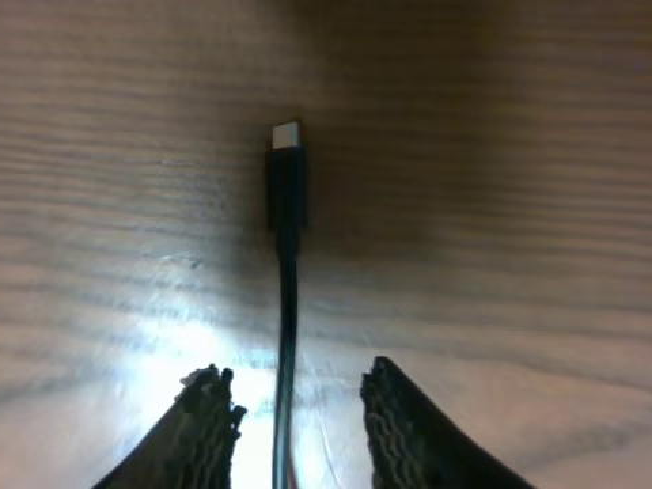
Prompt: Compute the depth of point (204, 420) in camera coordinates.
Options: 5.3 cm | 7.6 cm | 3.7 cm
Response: 7.6 cm

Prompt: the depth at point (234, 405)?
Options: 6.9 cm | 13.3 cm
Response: 13.3 cm

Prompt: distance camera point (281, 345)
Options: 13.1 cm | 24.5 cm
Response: 13.1 cm

